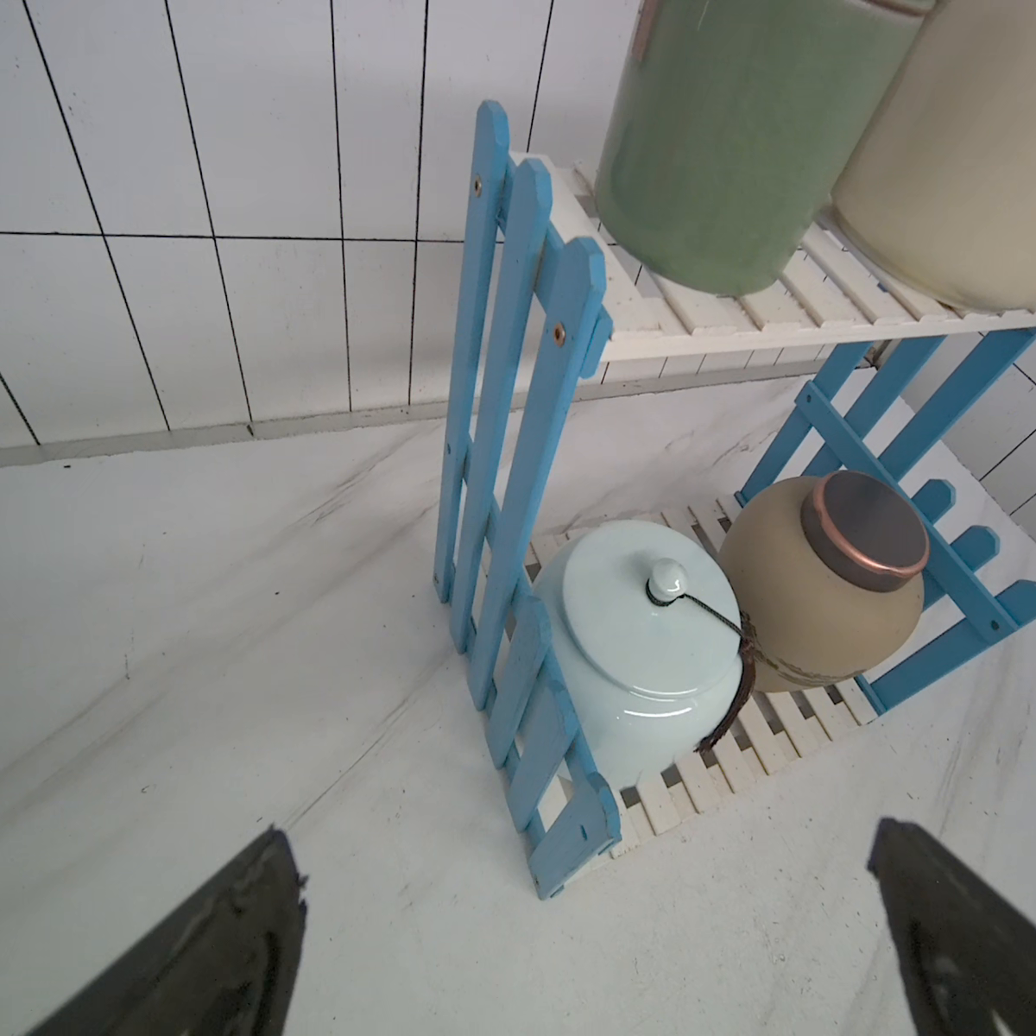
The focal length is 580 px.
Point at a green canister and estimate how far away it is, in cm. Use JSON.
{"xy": [751, 88], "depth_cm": 15.8}
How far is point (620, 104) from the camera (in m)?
0.191
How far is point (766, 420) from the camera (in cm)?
64.3
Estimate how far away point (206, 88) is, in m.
0.314
